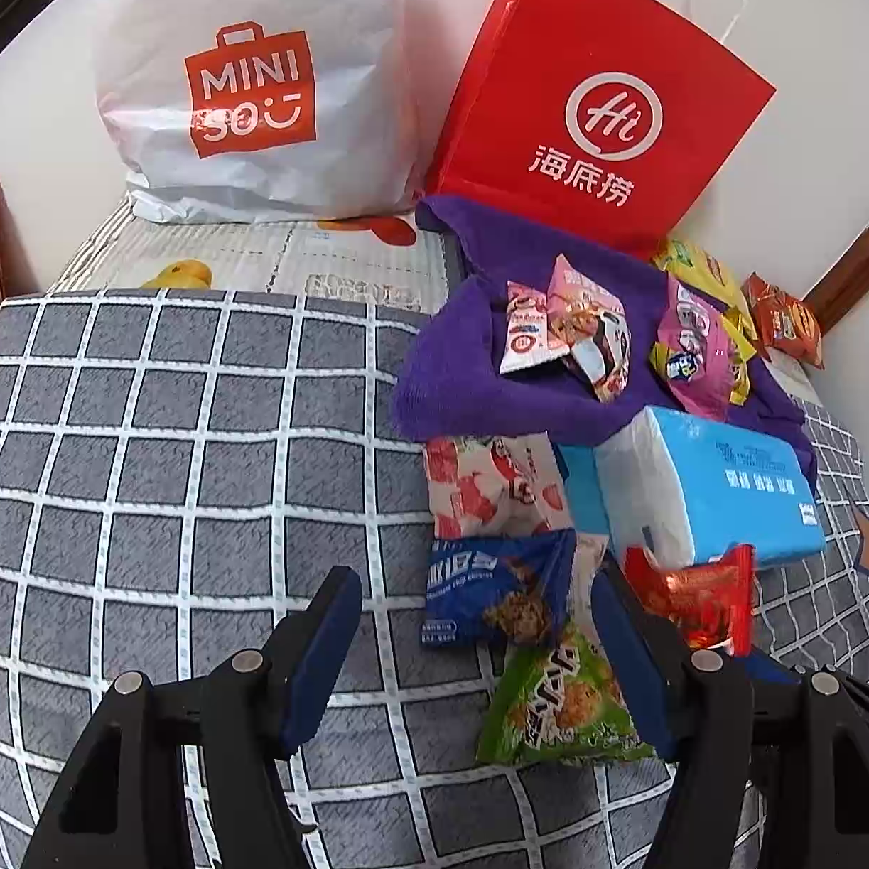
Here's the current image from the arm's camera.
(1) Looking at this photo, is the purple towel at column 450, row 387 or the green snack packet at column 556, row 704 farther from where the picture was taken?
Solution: The purple towel.
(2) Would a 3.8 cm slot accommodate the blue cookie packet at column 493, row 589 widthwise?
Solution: No
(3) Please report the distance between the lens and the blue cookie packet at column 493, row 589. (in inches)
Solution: The blue cookie packet at column 493, row 589 sits about 6.7 in away.
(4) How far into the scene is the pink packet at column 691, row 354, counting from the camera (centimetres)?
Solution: About 29.4 cm from the camera.
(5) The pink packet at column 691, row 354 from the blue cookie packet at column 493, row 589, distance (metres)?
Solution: Best guess: 0.238 m.
